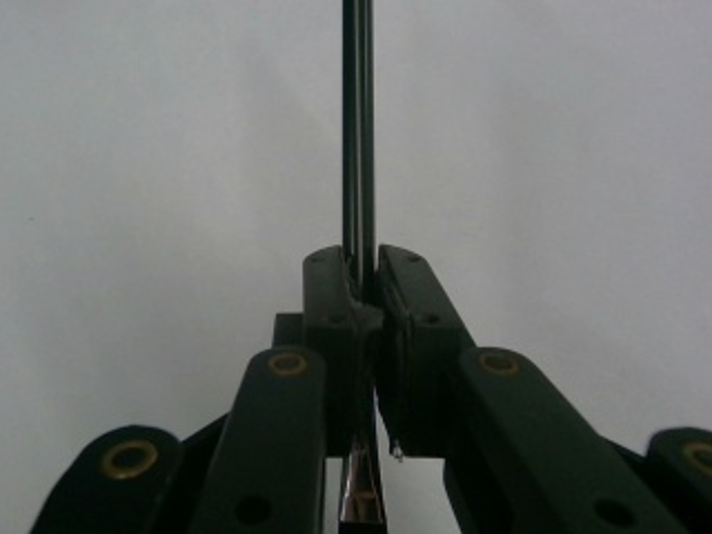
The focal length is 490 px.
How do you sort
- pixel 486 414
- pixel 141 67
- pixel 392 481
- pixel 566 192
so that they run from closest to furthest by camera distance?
pixel 486 414, pixel 392 481, pixel 566 192, pixel 141 67

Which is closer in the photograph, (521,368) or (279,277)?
(521,368)

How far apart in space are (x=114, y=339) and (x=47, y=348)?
0.03 meters

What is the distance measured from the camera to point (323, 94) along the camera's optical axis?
20.0 centimetres

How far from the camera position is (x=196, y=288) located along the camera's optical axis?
0.598 ft

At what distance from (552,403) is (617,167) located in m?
0.15

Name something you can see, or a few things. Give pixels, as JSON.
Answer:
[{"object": "thin dark rod", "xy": [357, 134]}]

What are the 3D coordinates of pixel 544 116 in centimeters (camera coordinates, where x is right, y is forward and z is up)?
(7.2, 19.1, 5.8)

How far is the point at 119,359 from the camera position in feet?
0.58

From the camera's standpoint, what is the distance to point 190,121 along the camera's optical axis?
20.1 centimetres

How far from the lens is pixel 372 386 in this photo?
8.8cm

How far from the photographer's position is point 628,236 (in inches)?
7.01

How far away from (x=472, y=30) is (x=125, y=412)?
0.669 feet

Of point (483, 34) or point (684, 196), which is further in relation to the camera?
point (483, 34)

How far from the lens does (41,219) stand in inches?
7.63

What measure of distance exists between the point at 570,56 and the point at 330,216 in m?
0.11

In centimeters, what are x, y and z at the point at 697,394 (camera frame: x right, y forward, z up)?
(10.9, 16.4, -4.1)

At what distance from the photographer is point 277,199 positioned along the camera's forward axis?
7.46 inches
